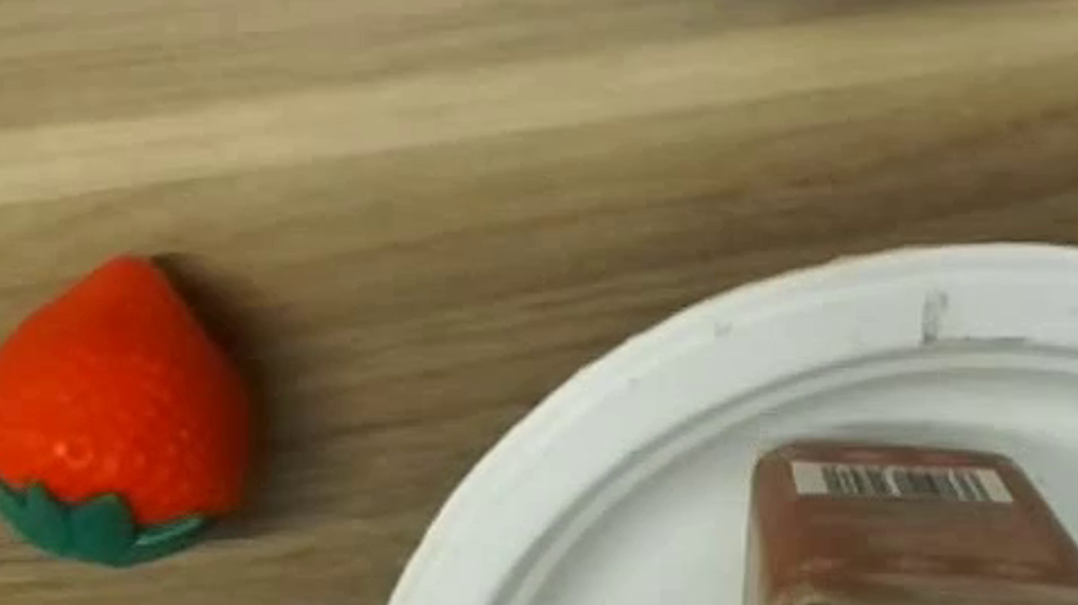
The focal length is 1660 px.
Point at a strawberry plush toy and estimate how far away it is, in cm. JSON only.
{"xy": [111, 407], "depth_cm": 25.2}
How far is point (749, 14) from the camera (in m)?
0.26
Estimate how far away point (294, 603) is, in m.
0.31
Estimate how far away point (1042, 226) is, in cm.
26.8
